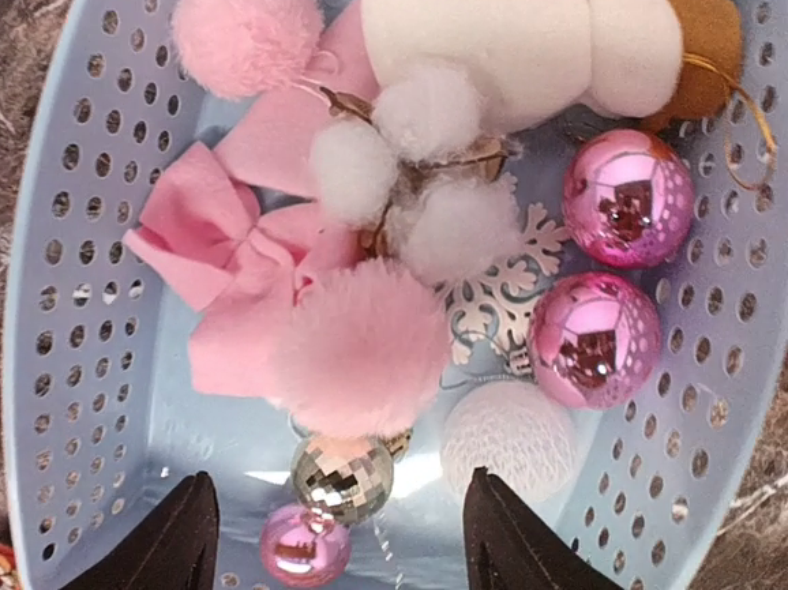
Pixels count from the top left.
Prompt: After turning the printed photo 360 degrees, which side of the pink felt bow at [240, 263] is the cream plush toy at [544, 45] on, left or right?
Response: right

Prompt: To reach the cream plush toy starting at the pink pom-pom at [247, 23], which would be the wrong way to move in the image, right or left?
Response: left

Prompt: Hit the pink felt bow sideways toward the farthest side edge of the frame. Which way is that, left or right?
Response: right

